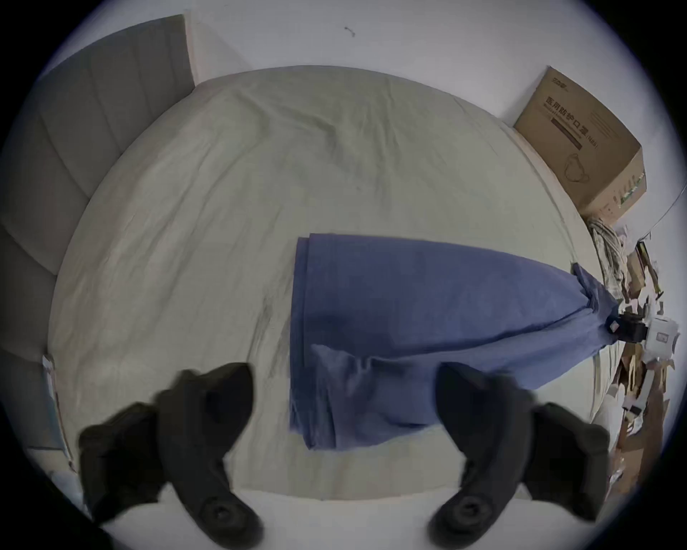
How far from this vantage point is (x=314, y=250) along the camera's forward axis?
0.529 ft

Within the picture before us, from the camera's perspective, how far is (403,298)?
0.151 meters

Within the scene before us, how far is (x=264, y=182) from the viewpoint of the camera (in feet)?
0.618

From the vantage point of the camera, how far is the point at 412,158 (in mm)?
239

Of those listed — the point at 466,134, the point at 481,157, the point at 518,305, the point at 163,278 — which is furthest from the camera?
the point at 466,134

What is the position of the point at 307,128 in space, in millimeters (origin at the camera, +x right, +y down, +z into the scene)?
(-53, -214, 241)

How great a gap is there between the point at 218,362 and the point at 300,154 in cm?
23.1

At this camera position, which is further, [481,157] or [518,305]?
[481,157]

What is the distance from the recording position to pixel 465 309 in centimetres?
15.5

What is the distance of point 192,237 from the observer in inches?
6.08

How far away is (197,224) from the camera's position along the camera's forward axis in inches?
6.30

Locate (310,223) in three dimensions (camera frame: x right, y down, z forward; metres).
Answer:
(-0.029, -0.047, 0.174)

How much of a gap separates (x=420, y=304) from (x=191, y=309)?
18.1 centimetres

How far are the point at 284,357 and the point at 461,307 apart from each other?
0.479 feet

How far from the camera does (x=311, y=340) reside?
13.4 centimetres

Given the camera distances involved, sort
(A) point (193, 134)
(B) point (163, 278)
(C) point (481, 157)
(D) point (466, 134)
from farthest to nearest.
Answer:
(D) point (466, 134)
(C) point (481, 157)
(A) point (193, 134)
(B) point (163, 278)

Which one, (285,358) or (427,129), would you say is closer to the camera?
(285,358)

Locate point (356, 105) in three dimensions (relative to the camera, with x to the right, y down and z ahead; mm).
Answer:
(24, -323, 297)

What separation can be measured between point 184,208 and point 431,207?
0.885 ft

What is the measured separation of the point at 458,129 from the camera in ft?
1.102

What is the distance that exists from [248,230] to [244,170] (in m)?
0.089

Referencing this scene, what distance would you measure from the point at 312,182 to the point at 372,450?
0.241 meters
